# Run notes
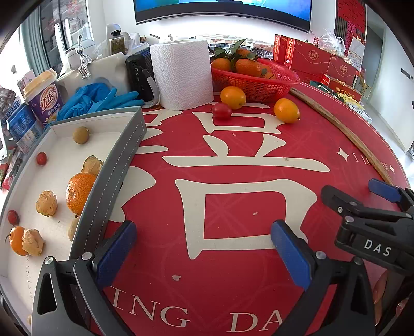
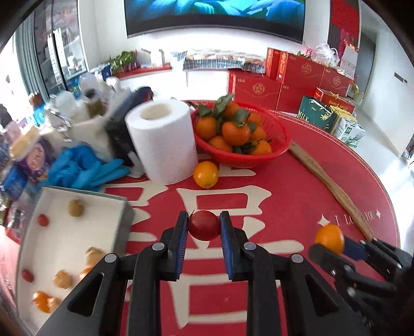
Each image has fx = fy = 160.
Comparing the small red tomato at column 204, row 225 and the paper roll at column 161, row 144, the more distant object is the paper roll.
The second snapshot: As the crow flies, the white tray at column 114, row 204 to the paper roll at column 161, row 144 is 9.9 centimeters.
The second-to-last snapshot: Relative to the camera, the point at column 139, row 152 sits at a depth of 16.4 centimeters.
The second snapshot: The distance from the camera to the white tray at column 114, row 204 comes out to 17.9 centimeters.
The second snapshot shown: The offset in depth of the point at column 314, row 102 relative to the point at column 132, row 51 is -28.9 centimeters.
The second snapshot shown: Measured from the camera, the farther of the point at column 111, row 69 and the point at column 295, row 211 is the point at column 111, row 69.
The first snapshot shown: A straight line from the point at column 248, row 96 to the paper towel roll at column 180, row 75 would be 10.5 centimeters long.
